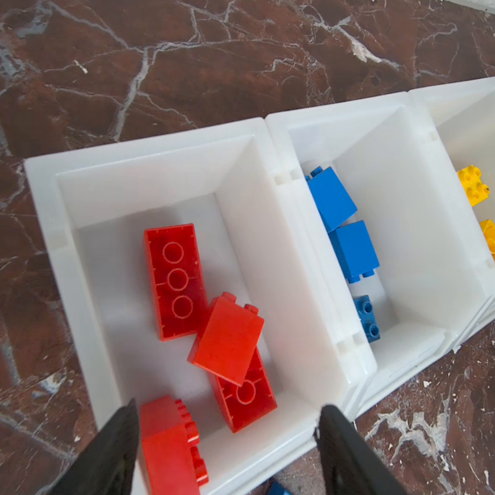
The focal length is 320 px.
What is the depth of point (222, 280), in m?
0.23
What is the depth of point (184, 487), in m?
0.14
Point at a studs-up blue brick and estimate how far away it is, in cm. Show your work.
Location: (335, 205)
Edge pixels: (315, 169), (343, 222)
Span in the image = √((343 − 315)² + (222 − 169)²) = 60 px
Actual span ≈ 4.3 cm
Depth = focal length × actual span / span in the image = 320 × 4.3 / 60 = 22.9 cm
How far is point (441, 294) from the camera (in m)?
0.23
